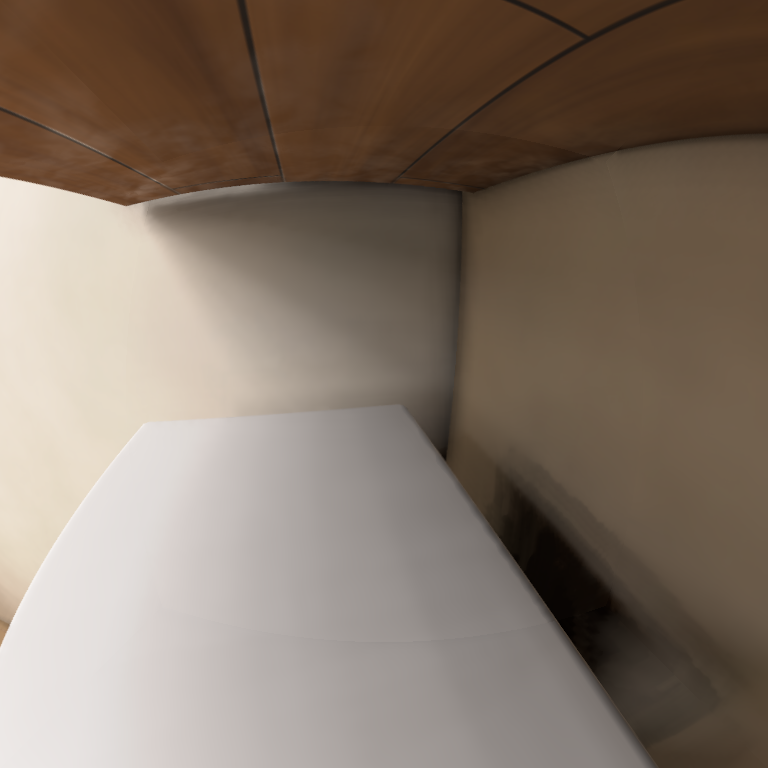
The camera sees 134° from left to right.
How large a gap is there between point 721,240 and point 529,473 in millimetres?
216

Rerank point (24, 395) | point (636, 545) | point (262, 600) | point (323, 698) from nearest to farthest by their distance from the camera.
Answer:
point (323, 698)
point (262, 600)
point (636, 545)
point (24, 395)

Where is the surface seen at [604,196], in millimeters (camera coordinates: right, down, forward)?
(129, -110, 140)

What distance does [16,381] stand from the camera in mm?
241

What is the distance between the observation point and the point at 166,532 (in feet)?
0.38

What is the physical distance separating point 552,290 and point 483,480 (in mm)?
205

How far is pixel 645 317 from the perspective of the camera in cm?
13.1

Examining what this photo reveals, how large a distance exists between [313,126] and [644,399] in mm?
231

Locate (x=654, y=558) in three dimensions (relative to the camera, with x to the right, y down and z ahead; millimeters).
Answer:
(148, 96, 118)

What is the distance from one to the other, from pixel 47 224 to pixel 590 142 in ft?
1.67

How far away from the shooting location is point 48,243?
0.687 ft

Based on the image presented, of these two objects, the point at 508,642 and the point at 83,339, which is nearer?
the point at 508,642

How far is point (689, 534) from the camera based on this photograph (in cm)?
9.9

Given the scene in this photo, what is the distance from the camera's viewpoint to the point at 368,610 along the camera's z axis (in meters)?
0.09

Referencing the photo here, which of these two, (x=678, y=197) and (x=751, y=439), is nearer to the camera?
(x=751, y=439)

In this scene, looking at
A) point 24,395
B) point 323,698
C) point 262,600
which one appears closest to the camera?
point 323,698

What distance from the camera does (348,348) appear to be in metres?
0.34

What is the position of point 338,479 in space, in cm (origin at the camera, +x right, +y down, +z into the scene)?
(-2.4, 4.9, 16.4)

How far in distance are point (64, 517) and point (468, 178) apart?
0.71m

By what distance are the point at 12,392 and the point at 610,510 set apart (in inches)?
26.04

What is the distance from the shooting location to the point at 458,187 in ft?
0.89

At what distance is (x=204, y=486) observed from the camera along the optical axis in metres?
0.15

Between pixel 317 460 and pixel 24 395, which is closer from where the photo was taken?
pixel 317 460
